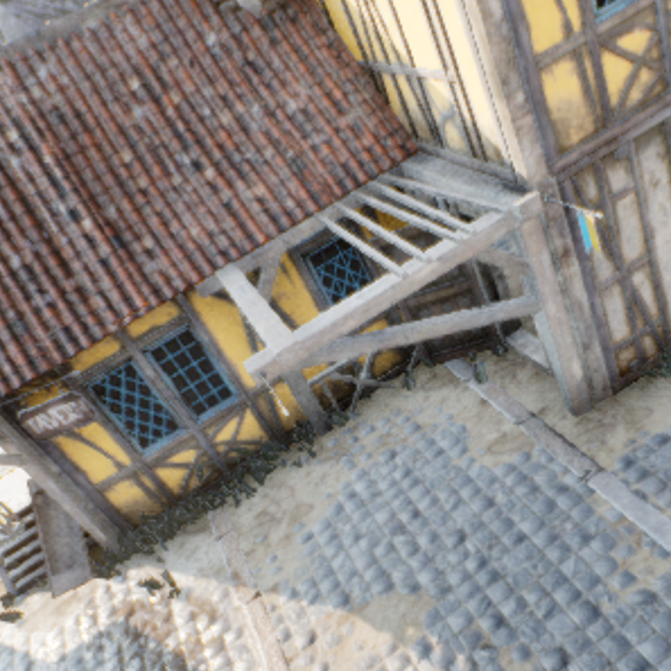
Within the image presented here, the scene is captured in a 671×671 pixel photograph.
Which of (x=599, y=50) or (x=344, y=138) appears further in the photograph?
(x=344, y=138)

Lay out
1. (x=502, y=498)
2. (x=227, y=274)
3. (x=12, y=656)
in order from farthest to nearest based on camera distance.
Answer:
(x=12, y=656)
(x=227, y=274)
(x=502, y=498)

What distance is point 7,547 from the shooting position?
36.4 feet

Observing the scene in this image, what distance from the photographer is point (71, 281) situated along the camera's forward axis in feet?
31.0

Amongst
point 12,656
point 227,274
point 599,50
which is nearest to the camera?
point 599,50

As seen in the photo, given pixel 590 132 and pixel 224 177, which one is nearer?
pixel 590 132

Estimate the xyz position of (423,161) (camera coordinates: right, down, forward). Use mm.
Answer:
(1146, -2091, 9341)

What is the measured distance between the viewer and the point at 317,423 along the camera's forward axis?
10644 millimetres

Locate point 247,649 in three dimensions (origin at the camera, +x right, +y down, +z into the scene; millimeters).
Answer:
(-991, 3588, 7936)

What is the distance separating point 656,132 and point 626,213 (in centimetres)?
84

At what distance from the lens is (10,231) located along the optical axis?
9.66m

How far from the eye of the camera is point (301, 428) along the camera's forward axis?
35.8ft

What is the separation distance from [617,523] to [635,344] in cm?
245

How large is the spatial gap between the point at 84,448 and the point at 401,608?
4.96 meters

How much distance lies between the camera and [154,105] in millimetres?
10093

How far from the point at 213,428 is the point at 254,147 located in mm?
3805

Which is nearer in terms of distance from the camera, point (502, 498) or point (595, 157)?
point (595, 157)

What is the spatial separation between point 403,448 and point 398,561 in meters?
1.97

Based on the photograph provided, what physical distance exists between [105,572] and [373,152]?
6.74m

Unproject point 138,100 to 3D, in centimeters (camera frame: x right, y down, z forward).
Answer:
(-243, -289, 1014)

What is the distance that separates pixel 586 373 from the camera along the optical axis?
8516 mm

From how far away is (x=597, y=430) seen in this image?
829cm

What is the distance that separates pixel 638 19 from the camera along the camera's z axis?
7.08 meters
